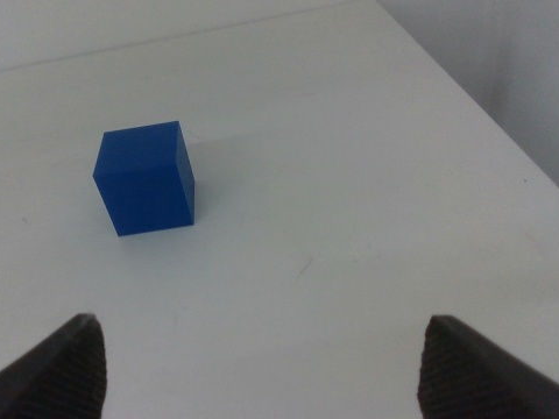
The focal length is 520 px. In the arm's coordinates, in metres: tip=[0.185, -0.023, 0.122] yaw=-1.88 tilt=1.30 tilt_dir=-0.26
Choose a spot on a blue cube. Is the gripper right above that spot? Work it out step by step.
Blue cube: at (143, 180)
Where the gripper would land: below the image
Gap right in the image ≈ -0.073 m
Gap up in the image ≈ 0.189 m
Image right, in the arm's axes = (cos(yaw), sin(yaw)) = (cos(-1.88), sin(-1.88)) = (-0.304, -0.953)
Image up, in the arm's axes = (-sin(yaw), cos(yaw)) = (0.953, -0.304)
Move = gap right × image right + gap up × image up = -0.073 × (-0.304, -0.953) + 0.189 × (0.953, -0.304) = (0.202, 0.012) m
Target = tip + move = (0.185, -0.023) + (0.202, 0.012) = (0.387, -0.011) m
Distance to move = √(0.202² + 0.012²) = 0.202 m
Lined up (within 0.02 m)? 0.202 ≥ 0.02, so no
